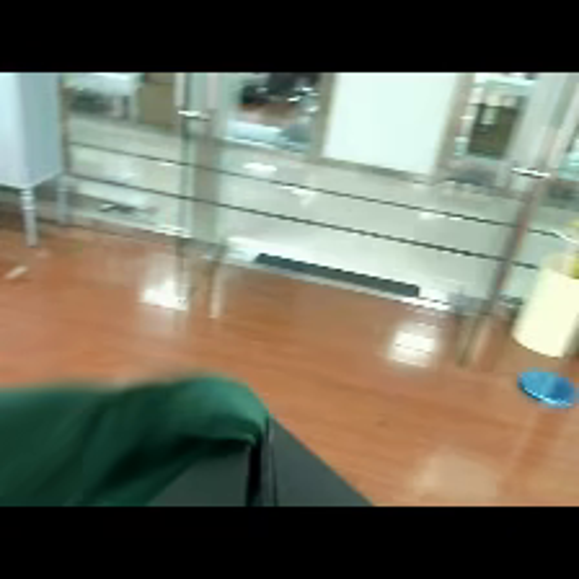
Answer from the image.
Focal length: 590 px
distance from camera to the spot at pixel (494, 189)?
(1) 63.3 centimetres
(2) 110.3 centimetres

2

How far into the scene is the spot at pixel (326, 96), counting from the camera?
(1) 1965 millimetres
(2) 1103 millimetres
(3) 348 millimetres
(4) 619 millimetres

2

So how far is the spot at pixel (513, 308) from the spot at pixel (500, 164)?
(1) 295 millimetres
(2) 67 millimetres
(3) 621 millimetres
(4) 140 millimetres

1

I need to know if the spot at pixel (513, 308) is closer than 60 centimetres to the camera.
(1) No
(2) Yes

1

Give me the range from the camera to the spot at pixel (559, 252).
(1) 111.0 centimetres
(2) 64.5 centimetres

1

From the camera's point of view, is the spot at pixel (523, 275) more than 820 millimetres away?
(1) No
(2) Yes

2

